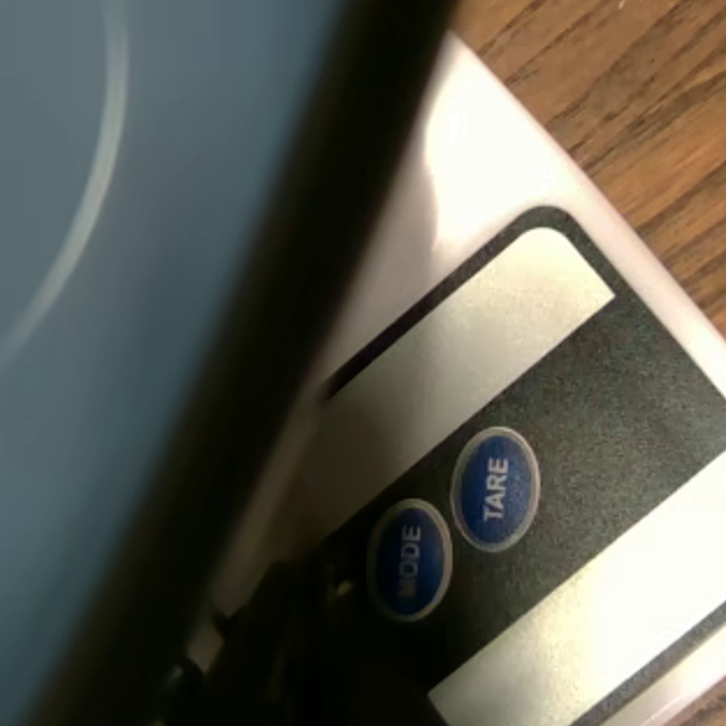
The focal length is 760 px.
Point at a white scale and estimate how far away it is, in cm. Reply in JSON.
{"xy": [569, 495], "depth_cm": 9.4}
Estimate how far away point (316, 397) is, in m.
0.097
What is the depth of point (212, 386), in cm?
10.9
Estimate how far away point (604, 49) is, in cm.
11.5
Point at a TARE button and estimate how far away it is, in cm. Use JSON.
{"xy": [497, 476], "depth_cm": 9.5}
